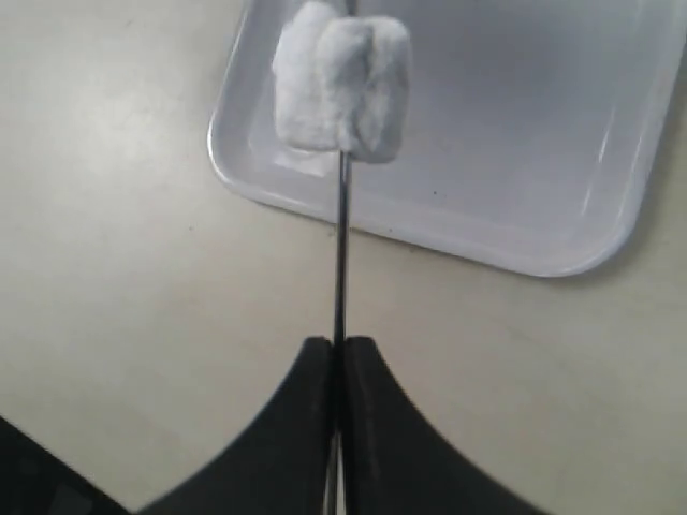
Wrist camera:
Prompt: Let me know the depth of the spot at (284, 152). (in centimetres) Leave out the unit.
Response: 26.4

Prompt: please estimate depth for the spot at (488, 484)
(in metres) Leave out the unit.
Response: 0.066

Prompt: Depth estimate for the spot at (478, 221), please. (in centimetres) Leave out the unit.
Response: 22.7

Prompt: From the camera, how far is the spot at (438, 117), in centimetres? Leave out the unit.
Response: 23.9

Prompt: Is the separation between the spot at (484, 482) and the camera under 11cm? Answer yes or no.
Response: yes

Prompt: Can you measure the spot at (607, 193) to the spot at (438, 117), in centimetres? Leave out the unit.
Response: 7.7

